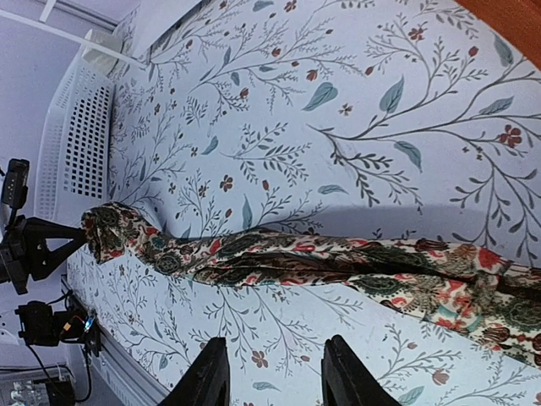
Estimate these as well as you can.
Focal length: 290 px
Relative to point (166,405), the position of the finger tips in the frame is higher.
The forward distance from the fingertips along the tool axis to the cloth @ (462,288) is 3.8 cm.
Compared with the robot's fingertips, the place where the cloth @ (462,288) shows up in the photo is higher.
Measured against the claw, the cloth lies right.
